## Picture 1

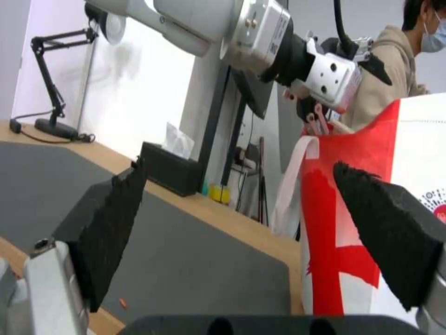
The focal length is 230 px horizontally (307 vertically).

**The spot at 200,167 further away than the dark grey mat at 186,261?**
yes

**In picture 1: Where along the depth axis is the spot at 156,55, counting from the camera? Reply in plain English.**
Around 1.020 m.

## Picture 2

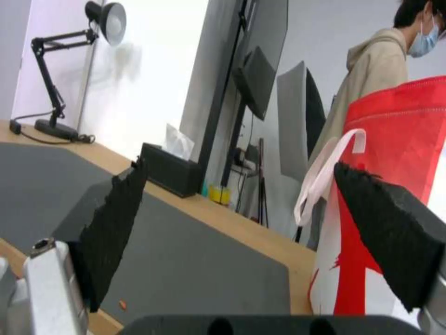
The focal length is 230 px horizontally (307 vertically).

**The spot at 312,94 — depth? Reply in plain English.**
1.803 m from the camera.

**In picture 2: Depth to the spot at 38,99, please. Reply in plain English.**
Approximately 1.146 m.

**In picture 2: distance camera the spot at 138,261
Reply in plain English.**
0.383 m from the camera.

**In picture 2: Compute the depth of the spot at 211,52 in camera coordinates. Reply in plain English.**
Around 1.087 m.

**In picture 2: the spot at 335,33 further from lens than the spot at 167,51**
yes

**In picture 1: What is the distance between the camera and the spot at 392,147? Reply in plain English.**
0.213 m.

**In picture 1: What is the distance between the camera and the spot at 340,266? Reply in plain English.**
The camera is 0.241 m from the spot at 340,266.

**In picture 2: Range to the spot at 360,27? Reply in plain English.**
About 2.846 m from the camera.

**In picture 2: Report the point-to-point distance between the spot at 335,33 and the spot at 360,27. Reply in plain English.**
About 0.293 m.

